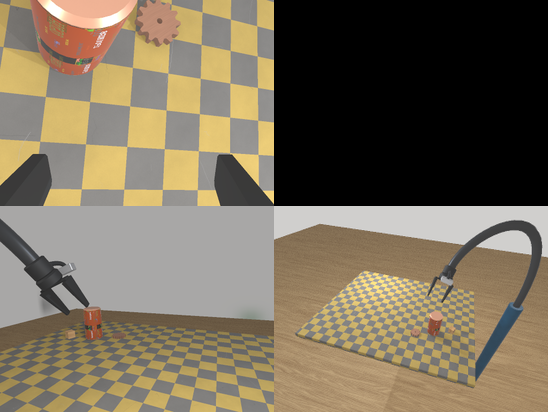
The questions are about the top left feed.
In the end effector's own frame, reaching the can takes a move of 0.033 metres to the left, 0.057 metres up and 0.051 metres forward.
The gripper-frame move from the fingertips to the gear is 0.020 metres to the right, 0.048 metres up and 0.194 metres forward.
